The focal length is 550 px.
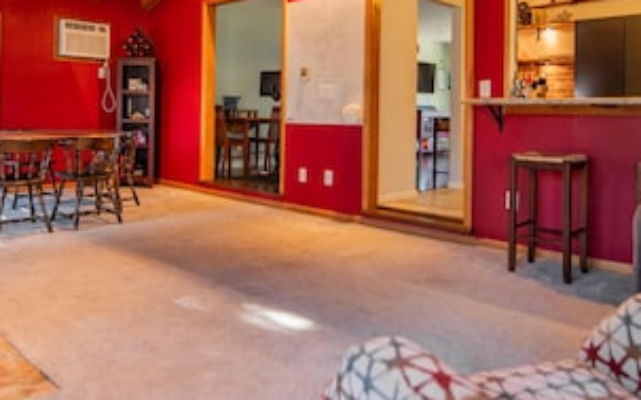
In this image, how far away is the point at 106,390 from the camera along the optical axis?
194 centimetres

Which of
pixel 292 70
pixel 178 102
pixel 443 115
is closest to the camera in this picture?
pixel 292 70

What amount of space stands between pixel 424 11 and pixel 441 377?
720 centimetres

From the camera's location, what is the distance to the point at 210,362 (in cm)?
220

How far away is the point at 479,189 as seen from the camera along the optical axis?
4355 mm

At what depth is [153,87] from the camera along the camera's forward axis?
653cm

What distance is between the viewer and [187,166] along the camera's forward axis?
6701mm

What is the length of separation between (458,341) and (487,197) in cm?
198

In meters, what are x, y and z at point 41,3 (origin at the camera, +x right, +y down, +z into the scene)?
(-3.37, -2.36, 5.93)

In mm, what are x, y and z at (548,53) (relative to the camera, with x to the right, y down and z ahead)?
(2688, -1814, 6909)

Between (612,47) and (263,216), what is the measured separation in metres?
4.29

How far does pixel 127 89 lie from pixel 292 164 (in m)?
2.57

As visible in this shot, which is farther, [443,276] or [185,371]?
[443,276]

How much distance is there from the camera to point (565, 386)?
1.29 meters

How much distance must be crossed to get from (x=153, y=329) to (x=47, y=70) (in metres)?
4.94

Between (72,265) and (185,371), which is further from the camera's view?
(72,265)

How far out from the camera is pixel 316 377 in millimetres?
2157

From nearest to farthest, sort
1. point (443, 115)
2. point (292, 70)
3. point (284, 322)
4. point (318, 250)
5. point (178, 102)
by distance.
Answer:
point (284, 322) → point (318, 250) → point (292, 70) → point (178, 102) → point (443, 115)

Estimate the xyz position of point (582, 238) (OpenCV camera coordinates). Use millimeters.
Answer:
(1605, 197, 3819)

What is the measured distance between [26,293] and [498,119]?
3.34 metres

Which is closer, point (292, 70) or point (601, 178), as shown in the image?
point (601, 178)

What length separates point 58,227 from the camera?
4.36 m

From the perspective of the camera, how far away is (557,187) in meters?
4.07
